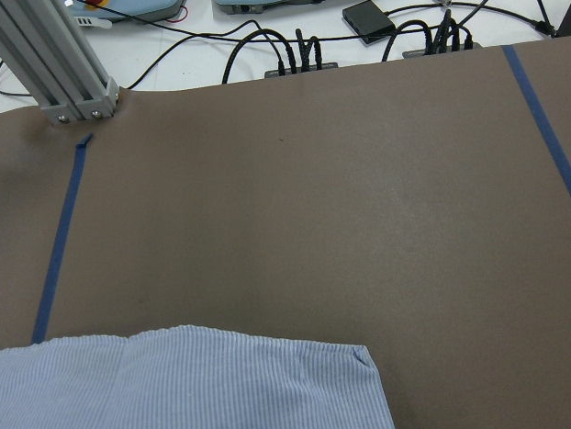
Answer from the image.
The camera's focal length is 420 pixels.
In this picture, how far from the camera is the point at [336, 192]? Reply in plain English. Approximately 337 mm.
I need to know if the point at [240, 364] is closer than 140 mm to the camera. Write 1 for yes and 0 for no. 0
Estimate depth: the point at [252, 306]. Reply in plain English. The depth is 297 mm.
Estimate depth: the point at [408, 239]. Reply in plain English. Looks like 309 mm.
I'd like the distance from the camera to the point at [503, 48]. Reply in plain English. Somewhere near 395 mm.
